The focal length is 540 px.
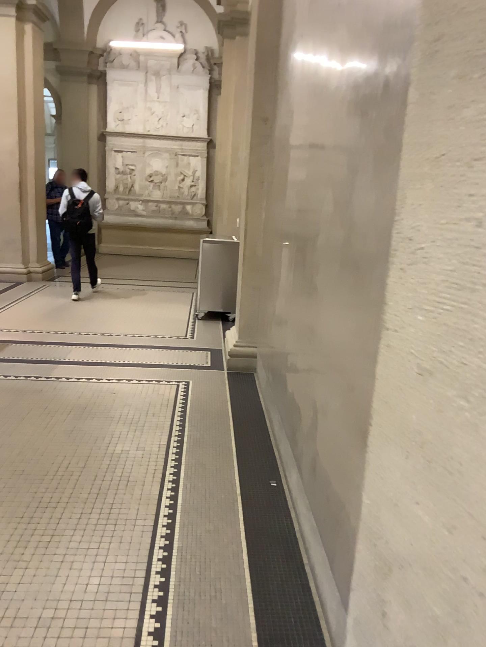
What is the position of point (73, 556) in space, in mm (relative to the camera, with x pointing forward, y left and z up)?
(2238, 710, -977)

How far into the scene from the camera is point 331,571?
6.12 feet

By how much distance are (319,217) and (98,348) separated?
2.94 metres

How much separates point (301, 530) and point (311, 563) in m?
0.23

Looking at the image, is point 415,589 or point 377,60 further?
point 377,60

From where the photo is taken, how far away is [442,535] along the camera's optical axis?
0.69 meters

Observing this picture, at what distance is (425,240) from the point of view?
787 millimetres

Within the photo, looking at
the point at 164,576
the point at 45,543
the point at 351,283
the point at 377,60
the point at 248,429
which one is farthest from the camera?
the point at 248,429

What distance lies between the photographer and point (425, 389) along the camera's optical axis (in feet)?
2.53

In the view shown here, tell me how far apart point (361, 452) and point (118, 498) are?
1.52 meters

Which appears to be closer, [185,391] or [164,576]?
[164,576]

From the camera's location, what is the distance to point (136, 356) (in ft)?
15.5

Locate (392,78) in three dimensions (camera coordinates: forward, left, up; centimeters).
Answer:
(148, -41, 67)

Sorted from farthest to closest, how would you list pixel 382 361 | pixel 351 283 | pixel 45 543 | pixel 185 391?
pixel 185 391, pixel 45 543, pixel 351 283, pixel 382 361

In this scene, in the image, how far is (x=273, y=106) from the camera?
4180 mm

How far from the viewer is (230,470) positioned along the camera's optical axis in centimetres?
305

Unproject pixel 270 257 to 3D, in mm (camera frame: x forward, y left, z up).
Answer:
(4188, -209, 497)

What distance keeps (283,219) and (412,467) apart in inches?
108

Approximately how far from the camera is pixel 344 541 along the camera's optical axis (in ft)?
5.68

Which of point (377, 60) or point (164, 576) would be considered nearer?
point (377, 60)

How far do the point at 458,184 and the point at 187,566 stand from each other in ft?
6.58

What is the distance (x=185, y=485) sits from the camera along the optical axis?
2.86m

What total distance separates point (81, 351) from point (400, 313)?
4.21 m
